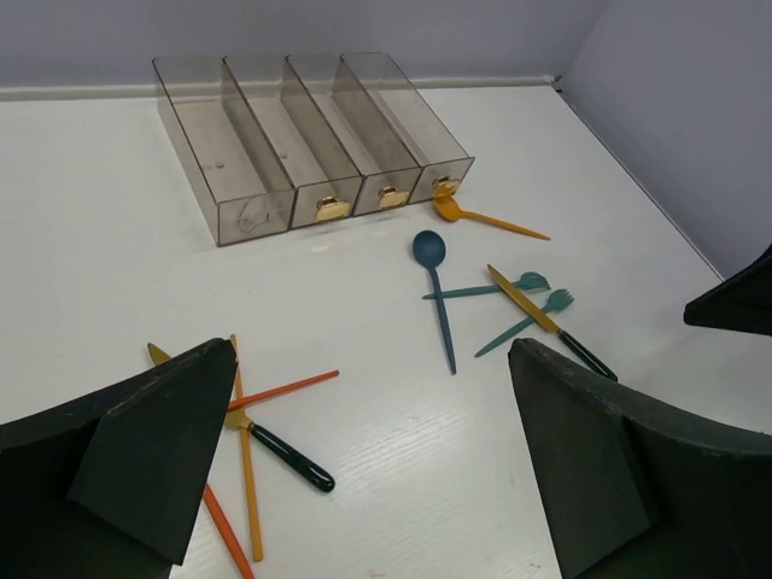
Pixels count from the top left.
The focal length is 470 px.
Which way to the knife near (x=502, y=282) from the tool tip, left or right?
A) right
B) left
A
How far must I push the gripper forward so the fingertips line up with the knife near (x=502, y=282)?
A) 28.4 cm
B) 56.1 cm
A
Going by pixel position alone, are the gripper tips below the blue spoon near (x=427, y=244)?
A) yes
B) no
A
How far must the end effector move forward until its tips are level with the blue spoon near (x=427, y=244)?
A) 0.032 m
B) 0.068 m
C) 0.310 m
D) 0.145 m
C
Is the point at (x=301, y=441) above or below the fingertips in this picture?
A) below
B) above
A
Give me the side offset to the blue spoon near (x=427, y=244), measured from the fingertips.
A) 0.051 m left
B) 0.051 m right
B
